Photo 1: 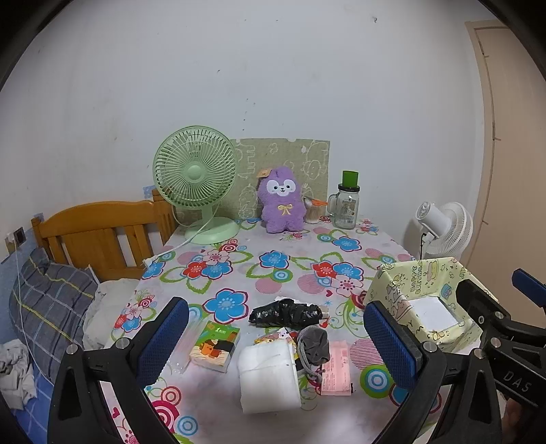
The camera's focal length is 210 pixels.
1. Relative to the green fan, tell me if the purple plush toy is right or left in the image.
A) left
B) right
B
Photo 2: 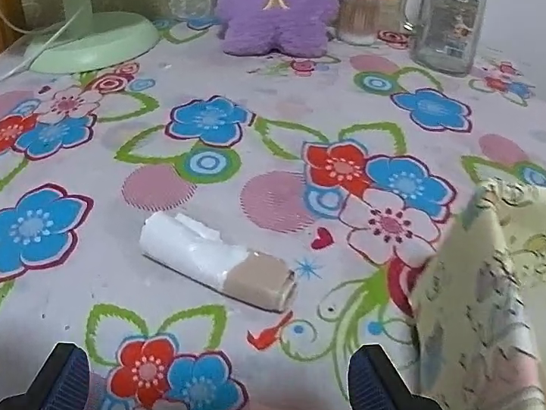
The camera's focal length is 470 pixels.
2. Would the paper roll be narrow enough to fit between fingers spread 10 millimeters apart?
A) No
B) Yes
A
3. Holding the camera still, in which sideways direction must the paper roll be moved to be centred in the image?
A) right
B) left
A
